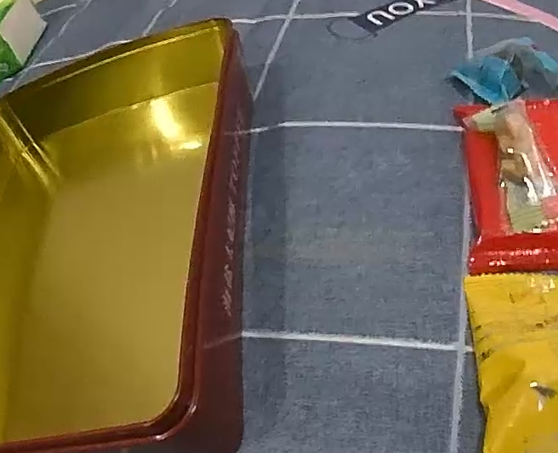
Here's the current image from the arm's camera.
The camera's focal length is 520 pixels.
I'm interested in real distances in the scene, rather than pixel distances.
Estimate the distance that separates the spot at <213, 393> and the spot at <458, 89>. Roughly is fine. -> 8 inches
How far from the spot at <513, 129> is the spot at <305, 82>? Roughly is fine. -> 5 inches
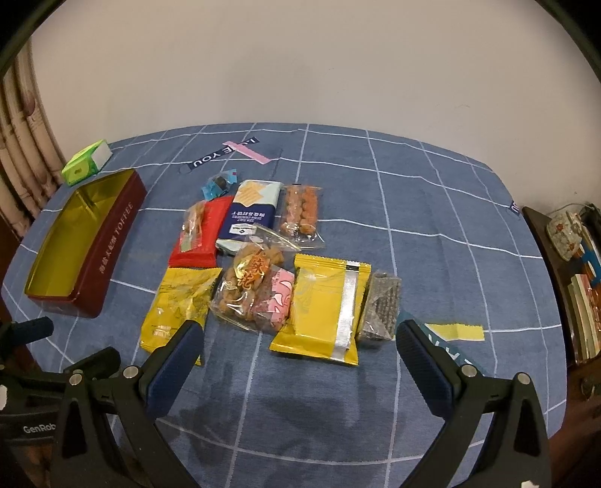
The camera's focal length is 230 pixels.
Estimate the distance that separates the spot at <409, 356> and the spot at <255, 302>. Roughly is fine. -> 5 inches
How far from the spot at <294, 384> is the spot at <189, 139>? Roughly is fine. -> 20 inches
